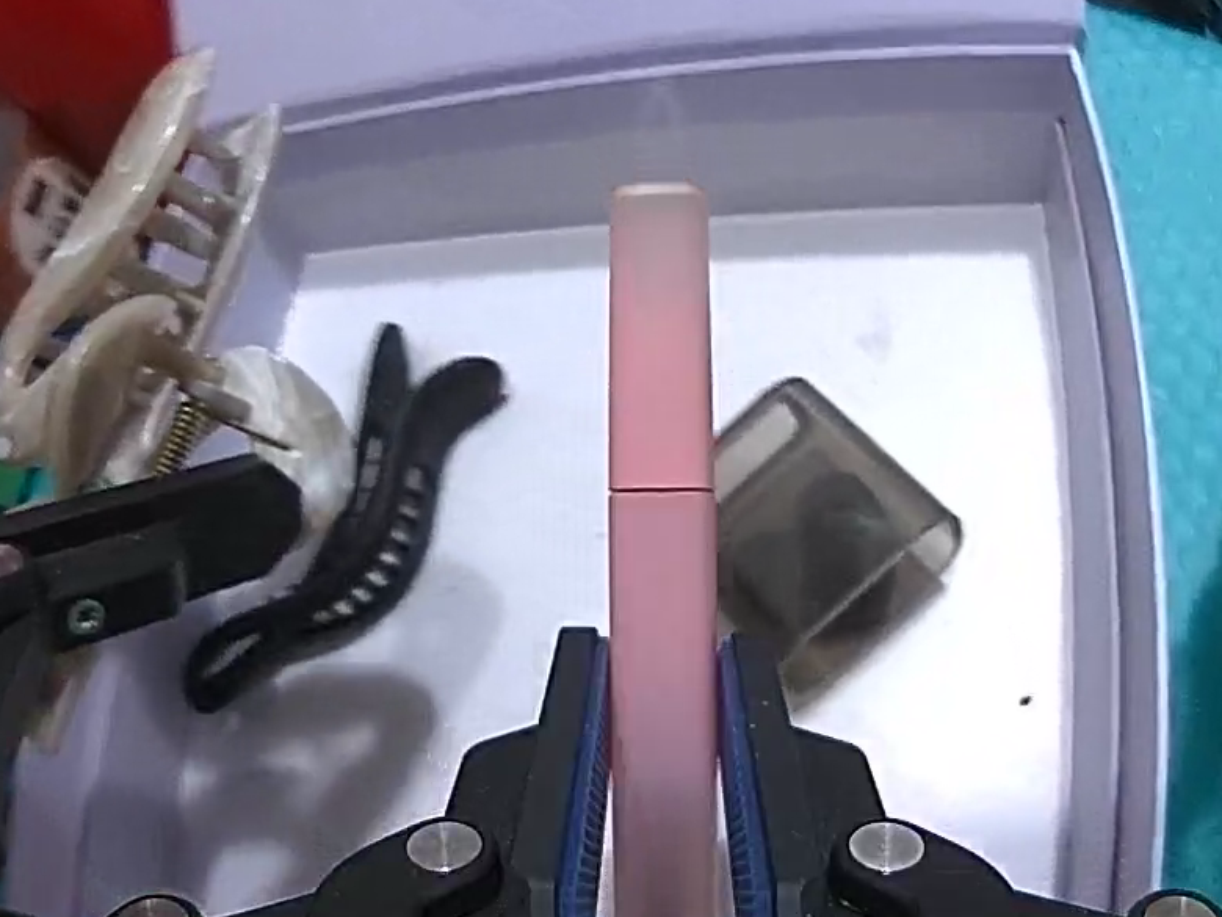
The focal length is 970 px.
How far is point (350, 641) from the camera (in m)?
0.221
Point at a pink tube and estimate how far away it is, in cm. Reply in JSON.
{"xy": [661, 510], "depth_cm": 11.6}
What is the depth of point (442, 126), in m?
0.219
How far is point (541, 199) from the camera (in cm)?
24.2
